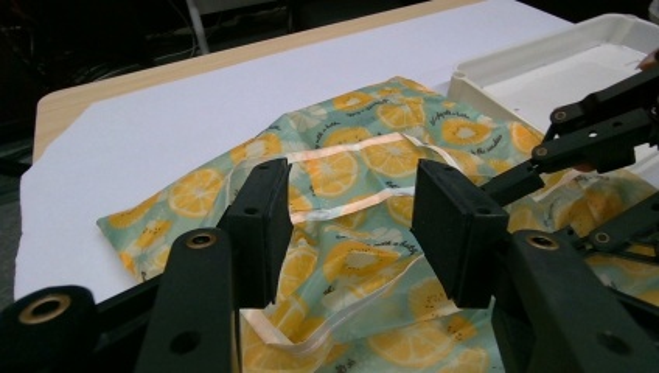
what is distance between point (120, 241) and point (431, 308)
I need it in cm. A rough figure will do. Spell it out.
twenty-three centimetres

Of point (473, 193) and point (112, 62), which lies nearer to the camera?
point (473, 193)

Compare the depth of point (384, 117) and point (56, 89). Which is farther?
point (56, 89)

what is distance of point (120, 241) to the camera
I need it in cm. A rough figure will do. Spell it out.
twenty-six centimetres

